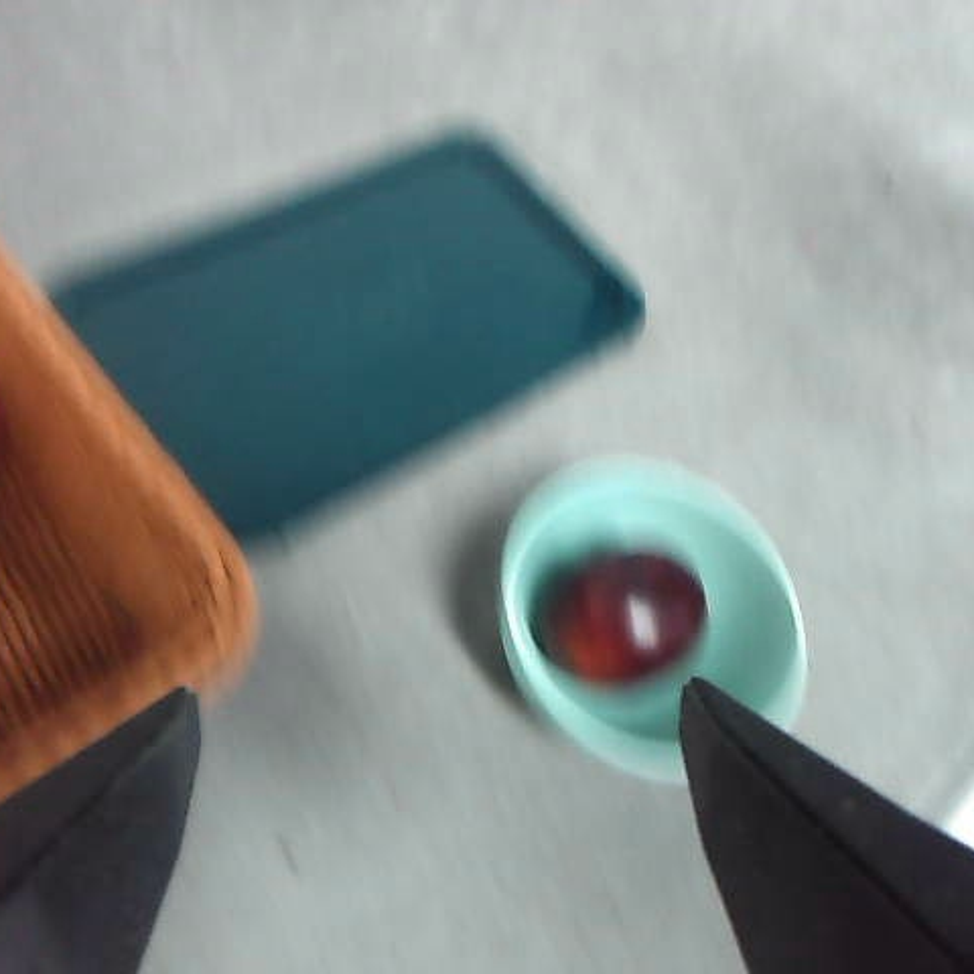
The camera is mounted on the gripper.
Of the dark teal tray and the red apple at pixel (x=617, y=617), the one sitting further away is the dark teal tray.
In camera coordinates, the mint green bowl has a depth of 0.371 m.
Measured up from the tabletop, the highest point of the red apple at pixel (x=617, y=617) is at 0.058 m.
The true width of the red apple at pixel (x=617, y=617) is 0.062 m.
